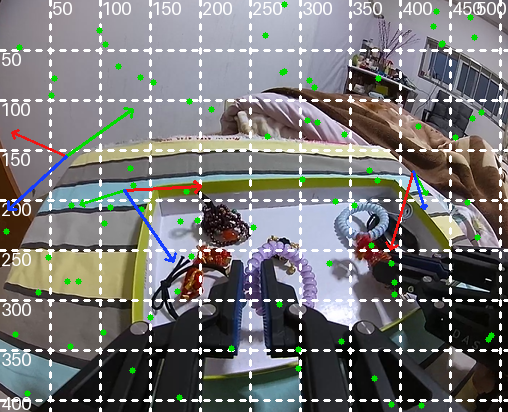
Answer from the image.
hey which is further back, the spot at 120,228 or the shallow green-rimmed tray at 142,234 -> spot at 120,228
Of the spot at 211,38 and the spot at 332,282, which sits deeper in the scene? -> spot at 211,38
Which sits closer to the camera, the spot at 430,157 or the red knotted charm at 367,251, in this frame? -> red knotted charm at 367,251
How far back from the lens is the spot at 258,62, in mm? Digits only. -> 1237
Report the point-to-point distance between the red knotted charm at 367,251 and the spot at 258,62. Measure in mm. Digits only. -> 1453
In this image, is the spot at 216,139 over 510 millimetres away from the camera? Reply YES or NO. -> NO
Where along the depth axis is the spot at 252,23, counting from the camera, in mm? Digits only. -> 1016
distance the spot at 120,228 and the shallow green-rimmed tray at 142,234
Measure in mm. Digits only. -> 62
